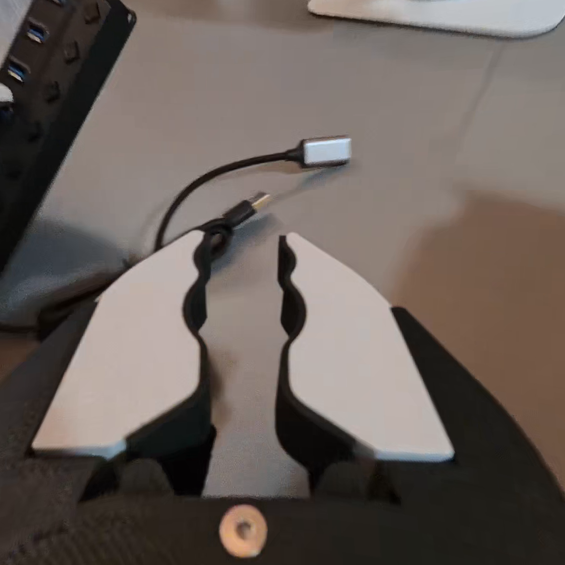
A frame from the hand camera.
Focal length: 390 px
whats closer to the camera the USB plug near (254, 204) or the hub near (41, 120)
hub
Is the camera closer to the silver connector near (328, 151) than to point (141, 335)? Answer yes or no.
no
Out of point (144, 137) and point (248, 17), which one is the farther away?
point (248, 17)
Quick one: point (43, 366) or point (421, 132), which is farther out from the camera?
point (421, 132)
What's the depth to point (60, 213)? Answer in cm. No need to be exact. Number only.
28
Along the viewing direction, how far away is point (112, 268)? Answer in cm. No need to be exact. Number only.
25
